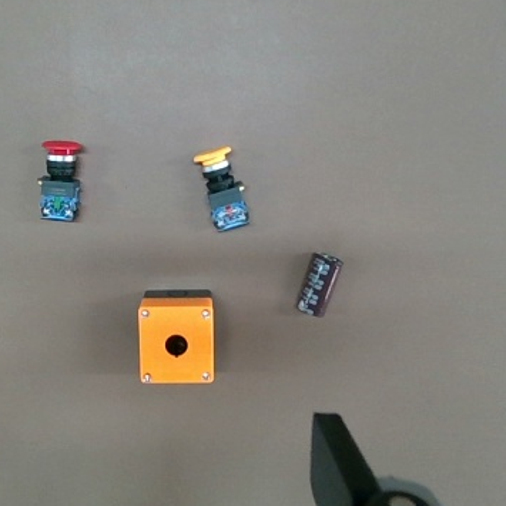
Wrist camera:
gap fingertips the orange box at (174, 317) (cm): 36.8
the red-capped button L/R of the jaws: left
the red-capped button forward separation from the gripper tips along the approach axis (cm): 39.3
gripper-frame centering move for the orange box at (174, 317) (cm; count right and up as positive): (-0.2, -7.0)
